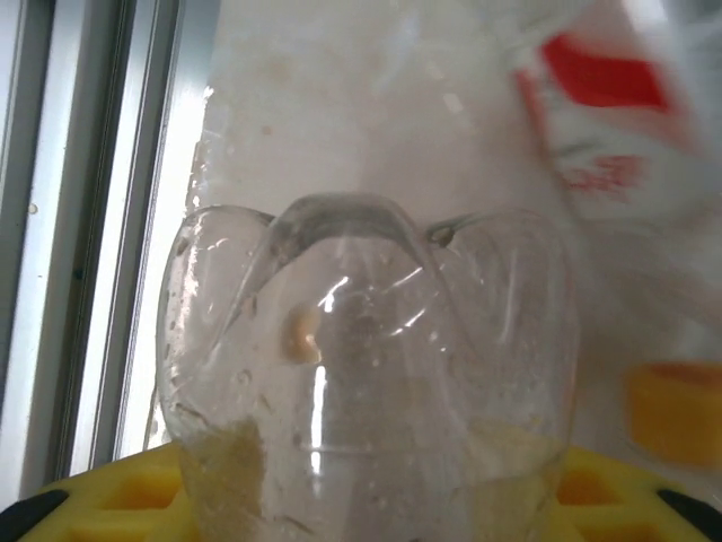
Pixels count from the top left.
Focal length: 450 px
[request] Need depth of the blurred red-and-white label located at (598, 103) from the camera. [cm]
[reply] Around 9.8 cm.
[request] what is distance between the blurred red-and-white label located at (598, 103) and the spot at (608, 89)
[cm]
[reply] That's roughly 0.4 cm.
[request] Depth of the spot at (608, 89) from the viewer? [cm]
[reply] 9.4 cm, roughly.
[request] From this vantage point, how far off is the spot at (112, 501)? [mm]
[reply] About 64 mm.
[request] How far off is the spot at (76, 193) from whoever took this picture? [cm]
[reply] The camera is 13.5 cm from the spot at (76, 193).
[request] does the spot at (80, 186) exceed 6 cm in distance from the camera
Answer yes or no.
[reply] yes
